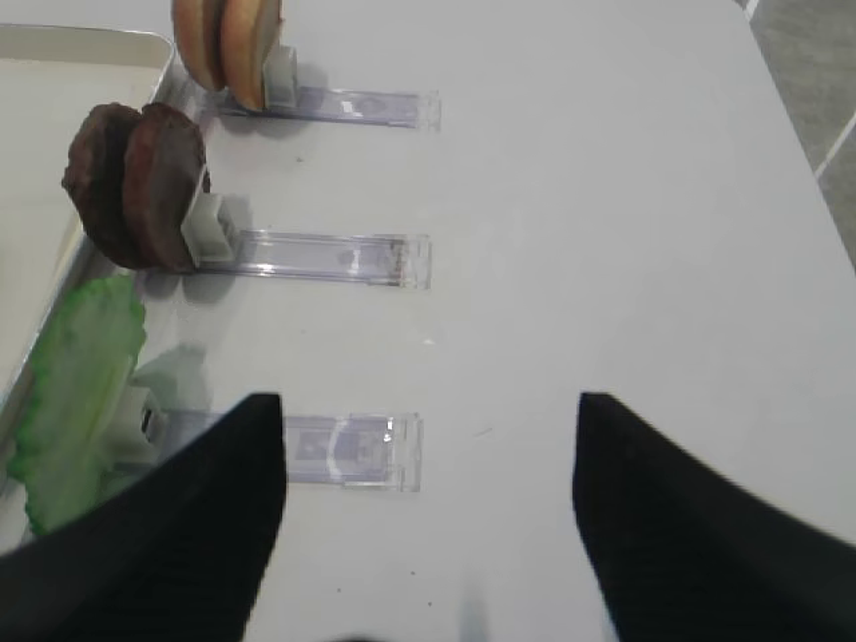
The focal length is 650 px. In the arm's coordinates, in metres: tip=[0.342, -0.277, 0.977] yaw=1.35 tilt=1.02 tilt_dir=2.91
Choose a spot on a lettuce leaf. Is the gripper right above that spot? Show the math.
Lettuce leaf: pixel (82, 388)
Going straight down, the gripper lands at: (414, 635)
Gap right in the image ~ -0.136 m
Gap up in the image ~ 0.075 m
Image right, in the arm's axes = (cos(yaw), sin(yaw)) = (cos(1.35), sin(1.35)) = (0.219, 0.976)
Image up, in the arm's axes = (-sin(yaw), cos(yaw)) = (-0.976, 0.219)
Move = gap right * image right + gap up * image up = -0.136 * (0.219, 0.976) + 0.075 * (-0.976, 0.219) = (-0.103, -0.116) m
New position = tip + move = (0.342, -0.277) + (-0.103, -0.116) = (0.239, -0.393) m
Length of the move = sqrt((-0.103)**2 + (-0.116)**2) = 0.155 m
Lined up (within 0.02 m)? 0.155 >= 0.02, so no
